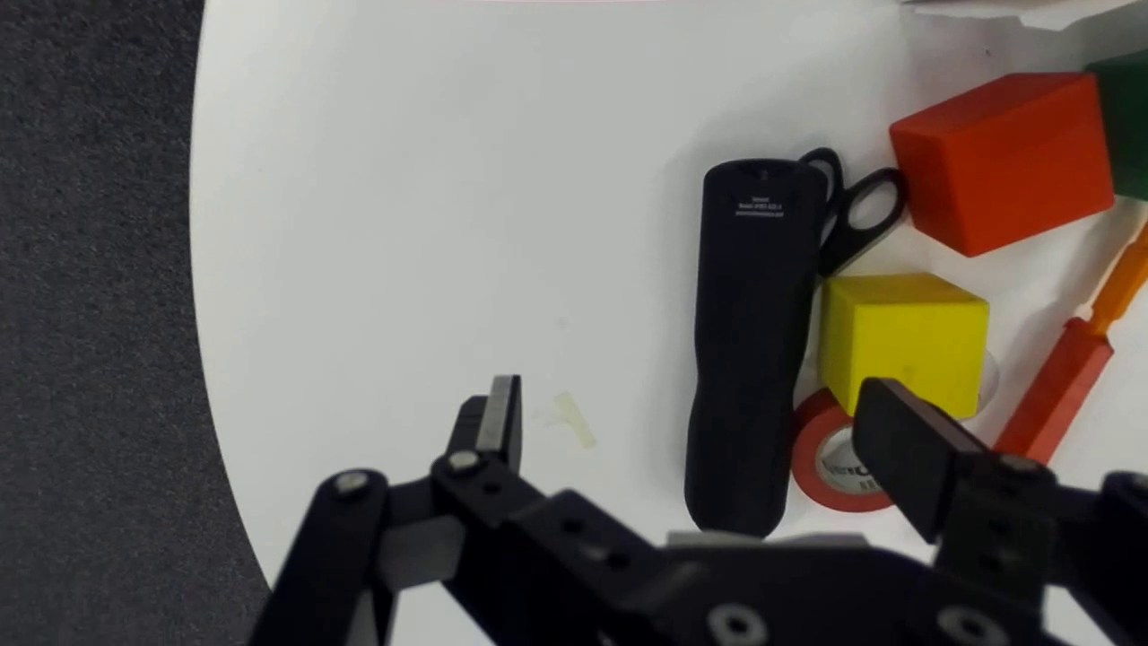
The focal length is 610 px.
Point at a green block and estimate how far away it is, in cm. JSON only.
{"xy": [1121, 117], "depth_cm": 22.7}
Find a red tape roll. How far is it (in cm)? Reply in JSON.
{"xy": [821, 488], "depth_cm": 30.9}
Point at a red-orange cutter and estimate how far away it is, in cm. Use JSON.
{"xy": [1049, 396], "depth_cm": 28.1}
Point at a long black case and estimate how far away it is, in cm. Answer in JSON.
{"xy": [753, 333], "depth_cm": 27.4}
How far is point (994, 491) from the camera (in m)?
0.106
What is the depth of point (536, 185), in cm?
28.8
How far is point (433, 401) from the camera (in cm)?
33.8
